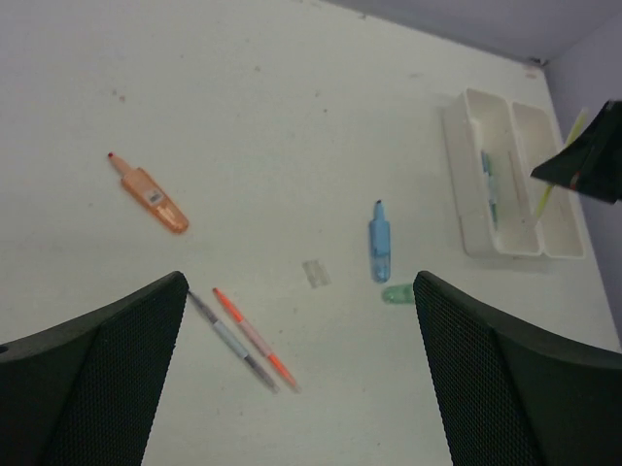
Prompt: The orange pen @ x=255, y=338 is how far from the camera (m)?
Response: 0.407 metres

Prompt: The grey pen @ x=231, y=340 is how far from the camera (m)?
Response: 0.395 metres

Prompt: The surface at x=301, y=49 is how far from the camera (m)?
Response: 0.554 metres

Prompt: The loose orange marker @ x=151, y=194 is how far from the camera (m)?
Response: 0.399 metres

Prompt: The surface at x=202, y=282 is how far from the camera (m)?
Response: 0.407 metres

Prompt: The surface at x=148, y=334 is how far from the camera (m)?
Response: 0.115 metres

